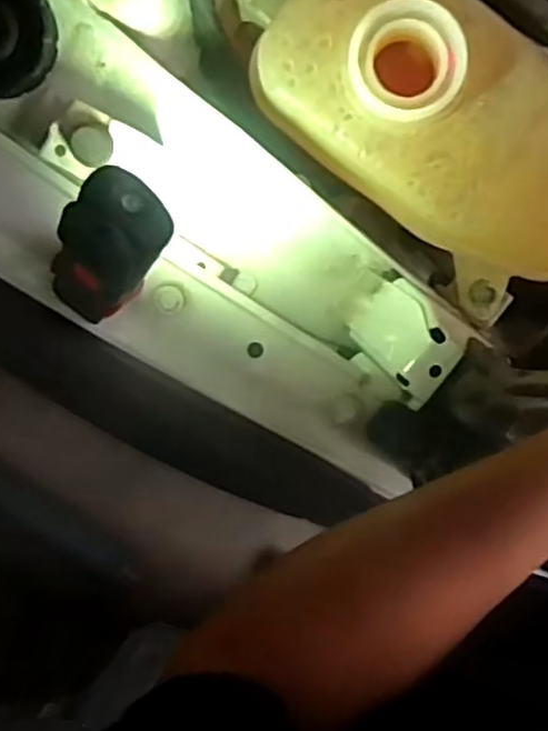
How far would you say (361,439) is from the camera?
46.8cm

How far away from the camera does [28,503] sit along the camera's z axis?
1387 mm

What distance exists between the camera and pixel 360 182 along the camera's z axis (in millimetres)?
444

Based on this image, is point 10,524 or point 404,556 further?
point 10,524

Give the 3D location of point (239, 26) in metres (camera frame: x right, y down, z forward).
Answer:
(-0.021, -0.215, 0.479)

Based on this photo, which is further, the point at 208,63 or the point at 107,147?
the point at 208,63

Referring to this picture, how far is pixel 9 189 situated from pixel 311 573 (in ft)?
0.881

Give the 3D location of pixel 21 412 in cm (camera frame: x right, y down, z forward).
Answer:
(-45.2, 8.5, 140.2)

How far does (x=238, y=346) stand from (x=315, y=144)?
4.97 inches

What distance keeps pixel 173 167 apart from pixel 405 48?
152mm

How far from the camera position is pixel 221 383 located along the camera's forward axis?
0.451 m

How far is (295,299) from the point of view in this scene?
486 millimetres

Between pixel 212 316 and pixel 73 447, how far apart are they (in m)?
1.059

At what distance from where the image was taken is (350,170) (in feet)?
1.430

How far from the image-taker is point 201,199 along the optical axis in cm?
46.1

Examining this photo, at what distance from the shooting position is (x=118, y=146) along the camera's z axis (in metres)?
0.407

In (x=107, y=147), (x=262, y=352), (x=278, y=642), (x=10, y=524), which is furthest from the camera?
(x=10, y=524)

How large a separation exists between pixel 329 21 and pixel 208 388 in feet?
0.710

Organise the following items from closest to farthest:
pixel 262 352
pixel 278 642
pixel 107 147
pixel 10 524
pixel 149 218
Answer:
pixel 149 218, pixel 278 642, pixel 107 147, pixel 262 352, pixel 10 524

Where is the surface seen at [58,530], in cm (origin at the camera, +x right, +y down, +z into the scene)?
(-38.7, 29.8, 140.2)

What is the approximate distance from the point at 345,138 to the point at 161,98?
0.110 meters

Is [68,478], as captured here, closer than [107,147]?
No

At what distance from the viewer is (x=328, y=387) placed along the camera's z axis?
1.506ft
